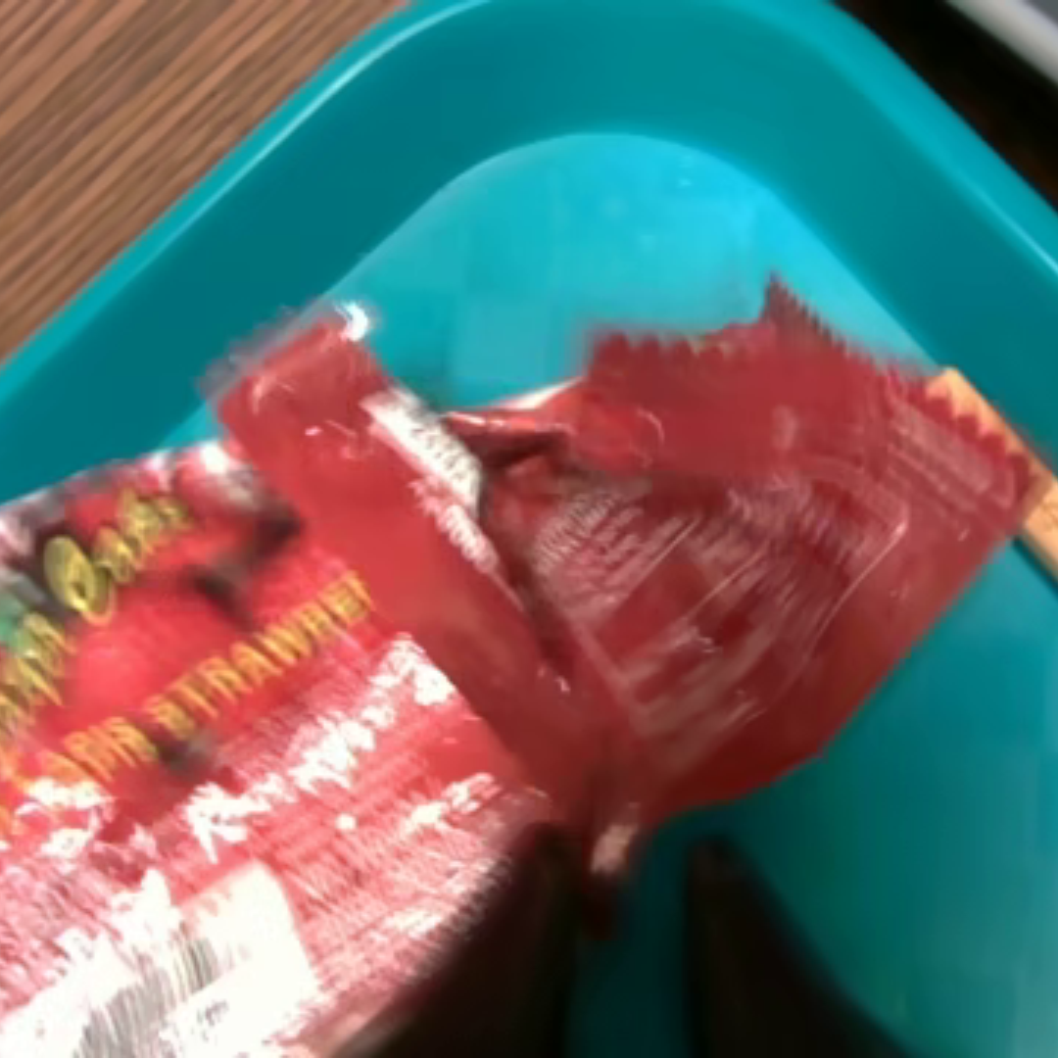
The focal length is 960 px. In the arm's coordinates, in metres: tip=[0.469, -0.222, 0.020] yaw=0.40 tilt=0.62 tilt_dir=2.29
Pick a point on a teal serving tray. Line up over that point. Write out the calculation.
Teal serving tray: pixel (548, 166)
Going straight down, the gripper lands at: (622, 869)
Offset right in the picture: about -0.015 m
Offset up in the picture: about 0.086 m
Picture right, in the arm's axes = (cos(yaw), sin(yaw)) = (cos(0.40), sin(0.40)) = (0.921, 0.389)
Picture up, in the arm's axes = (-sin(yaw), cos(yaw)) = (-0.389, 0.921)
Move = offset right * picture right + offset up * picture up = -0.015 * (0.921, 0.389) + 0.086 * (-0.389, 0.921) = (-0.047, 0.073) m
New position = tip + move = (0.469, -0.222) + (-0.047, 0.073) = (0.422, -0.149) m
Distance to move = sqrt((-0.047)^2 + 0.073^2) = 0.087 m
Already lined up (within 0.02 m)? 0.087 >= 0.02, so no
